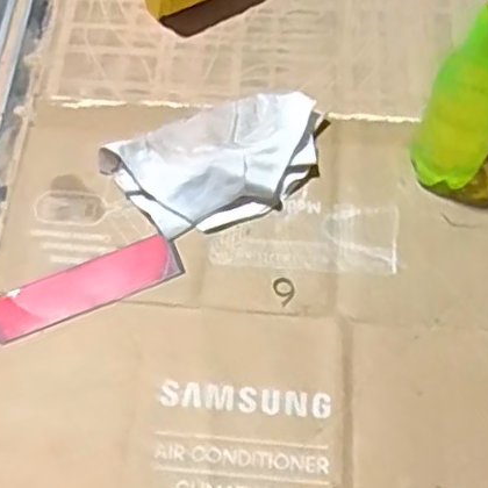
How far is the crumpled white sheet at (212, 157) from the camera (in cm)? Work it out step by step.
Edge pixels: (123, 194), (325, 125)
Real size ≈ 17.0 cm
Size in the image = √((325 − 123)² + (194 − 125)²) = 213 px
Focal length ≈ 740 px
Depth = focal length × real size ÷ size in the image = 740 × 17.0 ÷ 213 = 59.1 cm
